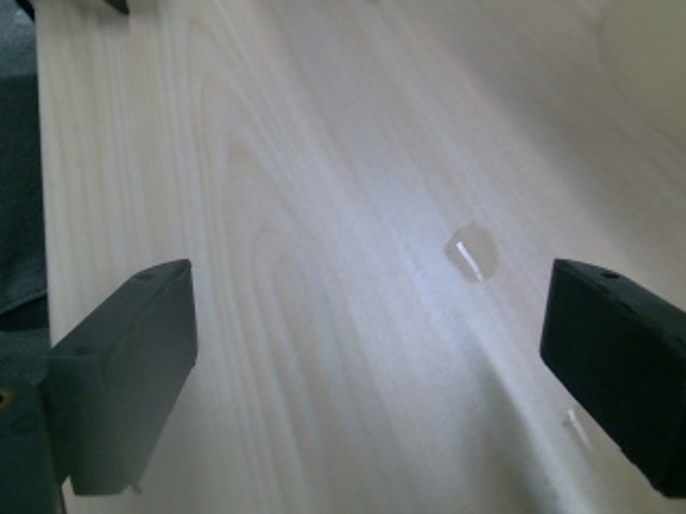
Query: Checking: how far is pixel (369, 425) from my camera right now? [cm]
Result: 12.3 cm from the camera.
Query: Give me the depth of pixel (294, 403). [cm]
Result: That's 12.7 cm.
Query: ok so pixel (22, 127) and pixel (63, 360), which one is further away from the camera in this shot
Result: Pixel (22, 127) sits farther back.
Query: For this image, is the camera closer to pixel (326, 298) or not, when compared with pixel (434, 463)?
Result: no
Query: How much distance separates the camera from pixel (528, 168)? [cm]
Result: 16.1 cm, roughly.
